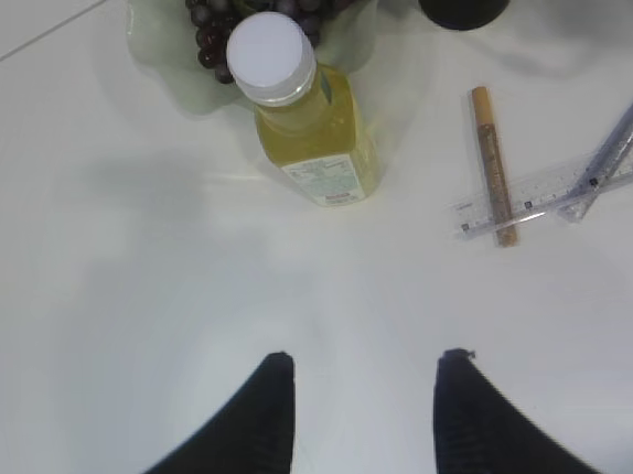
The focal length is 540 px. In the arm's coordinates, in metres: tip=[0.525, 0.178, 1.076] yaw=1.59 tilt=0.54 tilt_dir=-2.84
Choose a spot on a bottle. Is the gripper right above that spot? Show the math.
Bottle: at (312, 135)
Where the gripper would land: (422, 346)
Gap right in the image ≈ -0.056 m
Gap up in the image ≈ 0.121 m
Image right, in the arm's axes = (cos(yaw), sin(yaw)) = (cos(1.59), sin(1.59)) = (-0.019, 1.000)
Image up, in the arm's axes = (-sin(yaw), cos(yaw)) = (-1.000, -0.019)
Move = gap right · image right + gap up · image up = -0.056 · (-0.019, 1.000) + 0.121 · (-1.000, -0.019) = (-0.120, -0.058) m
Goal = tip + move = (0.525, 0.178) + (-0.120, -0.058) = (0.405, 0.120) m
Length of the move = √((-0.120)² + (-0.058)²) = 0.133 m
Lined up (within 0.02 m)? 0.133 ≥ 0.02, so no
